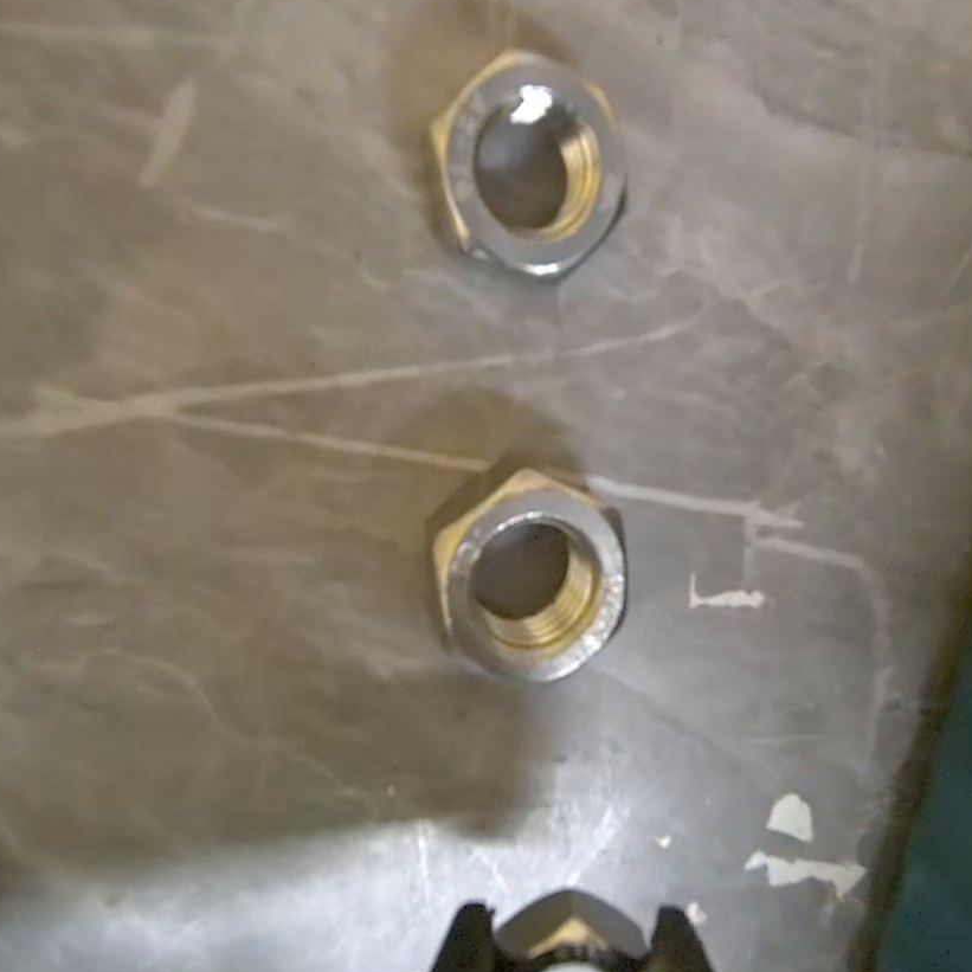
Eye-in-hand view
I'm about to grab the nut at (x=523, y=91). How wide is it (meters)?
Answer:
0.02 m
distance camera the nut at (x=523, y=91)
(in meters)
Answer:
0.09 m
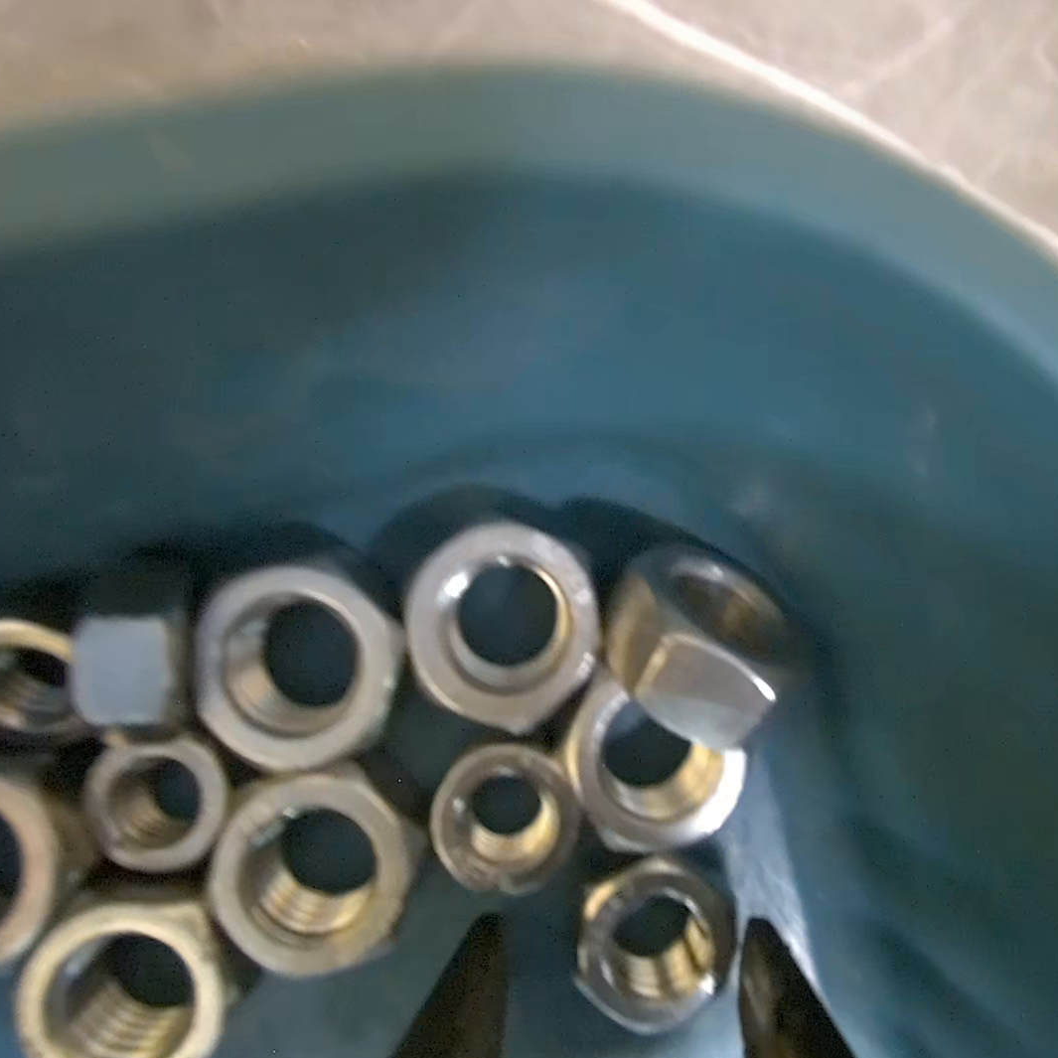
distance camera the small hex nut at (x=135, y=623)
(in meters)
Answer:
0.07 m
